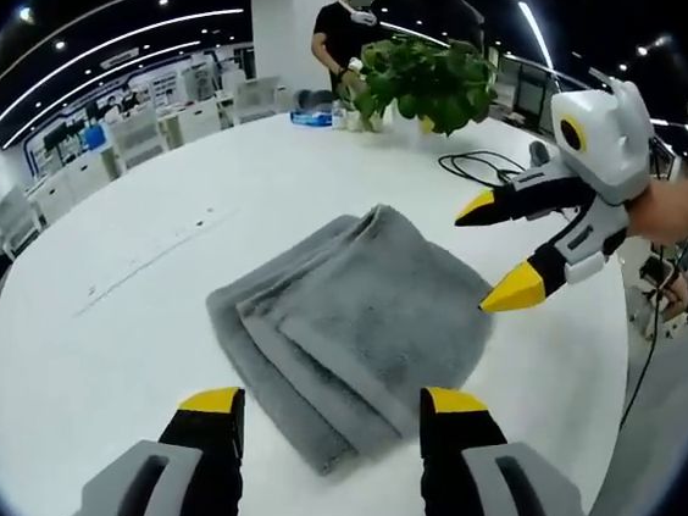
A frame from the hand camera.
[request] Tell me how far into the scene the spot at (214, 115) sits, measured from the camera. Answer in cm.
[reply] roughly 198.9 cm
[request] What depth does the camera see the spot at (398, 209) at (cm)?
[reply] roughly 36.3 cm
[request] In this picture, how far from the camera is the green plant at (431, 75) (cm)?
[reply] roughly 43.3 cm
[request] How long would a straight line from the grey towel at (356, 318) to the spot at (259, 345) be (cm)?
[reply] roughly 7.4 cm
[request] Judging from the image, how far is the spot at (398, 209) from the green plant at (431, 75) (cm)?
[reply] roughly 35.1 cm
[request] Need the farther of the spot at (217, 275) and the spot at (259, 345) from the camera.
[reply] the spot at (217, 275)
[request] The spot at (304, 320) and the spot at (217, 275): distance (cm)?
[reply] roughly 14.1 cm
